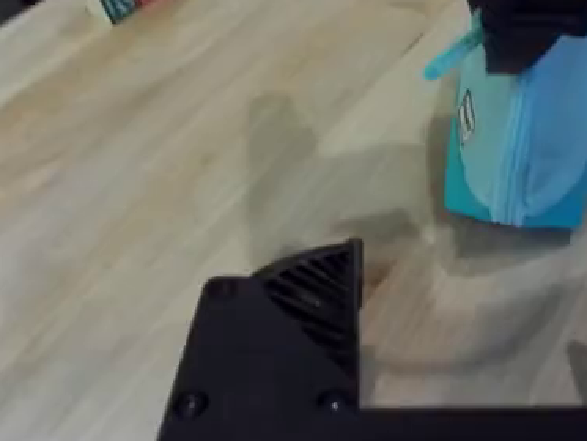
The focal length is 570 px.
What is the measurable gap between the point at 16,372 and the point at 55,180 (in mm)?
130

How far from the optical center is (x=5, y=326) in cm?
33.4

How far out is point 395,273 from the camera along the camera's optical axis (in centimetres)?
30.5

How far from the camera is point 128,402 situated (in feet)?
0.961

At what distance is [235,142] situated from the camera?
0.385 meters

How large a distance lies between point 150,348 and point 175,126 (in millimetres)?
161

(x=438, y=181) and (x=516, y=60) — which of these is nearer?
(x=516, y=60)

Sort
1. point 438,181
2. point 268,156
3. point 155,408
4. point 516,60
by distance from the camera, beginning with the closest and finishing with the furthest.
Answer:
1. point 516,60
2. point 155,408
3. point 438,181
4. point 268,156

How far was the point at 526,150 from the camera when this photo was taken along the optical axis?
260 millimetres

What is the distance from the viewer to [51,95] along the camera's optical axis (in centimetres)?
44.7

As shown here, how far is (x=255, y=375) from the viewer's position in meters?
0.119

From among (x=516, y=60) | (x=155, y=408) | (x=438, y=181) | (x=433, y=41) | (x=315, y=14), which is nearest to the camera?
(x=516, y=60)

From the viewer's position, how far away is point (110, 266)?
1.129 feet

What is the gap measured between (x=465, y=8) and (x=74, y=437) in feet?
1.253

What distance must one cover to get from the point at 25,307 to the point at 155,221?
0.267 feet

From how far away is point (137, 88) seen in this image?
1.427 feet

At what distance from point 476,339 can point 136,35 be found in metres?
0.358

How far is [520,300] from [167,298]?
188 mm

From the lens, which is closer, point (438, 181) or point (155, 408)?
point (155, 408)

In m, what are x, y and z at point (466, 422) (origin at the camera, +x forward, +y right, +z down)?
(0.095, 0.029, 0.034)

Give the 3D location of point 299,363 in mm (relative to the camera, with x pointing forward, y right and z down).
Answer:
(120, 2, 29)

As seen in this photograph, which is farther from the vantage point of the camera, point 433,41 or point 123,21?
point 123,21

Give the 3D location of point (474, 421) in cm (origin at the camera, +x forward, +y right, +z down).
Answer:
(9.5, 3.1, 3.4)
